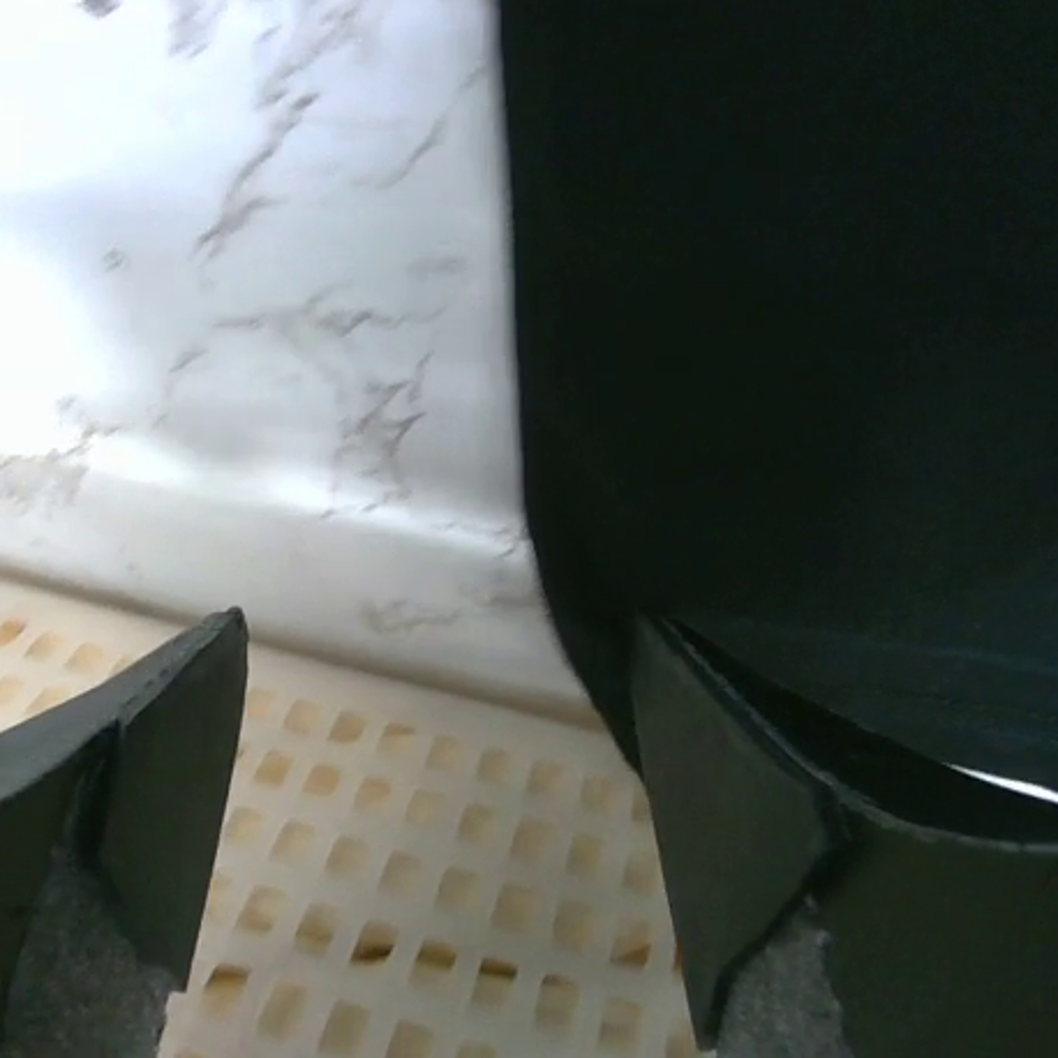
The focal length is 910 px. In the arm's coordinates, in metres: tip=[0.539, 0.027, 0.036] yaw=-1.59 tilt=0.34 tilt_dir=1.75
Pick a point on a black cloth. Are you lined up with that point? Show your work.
Black cloth: pixel (839, 197)
Where the gripper would land: (469, 532)
Gap right in the image ~ 0.038 m
Gap up in the image ~ 0.078 m
Image right, in the arm's axes = (cos(yaw), sin(yaw)) = (cos(-1.59), sin(-1.59)) = (-0.019, -1.000)
Image up, in the arm's axes = (-sin(yaw), cos(yaw)) = (1.000, -0.019)
Move = gap right * image right + gap up * image up = 0.038 * (-0.019, -1.000) + 0.078 * (1.000, -0.019) = (0.077, -0.039) m
Target = tip + move = (0.539, 0.027) + (0.077, -0.039) = (0.616, -0.012) m
Length of the move = sqrt(0.077**2 + (-0.039)**2) = 0.086 m
Lined up (within 0.02 m)? 0.086 >= 0.02, so no
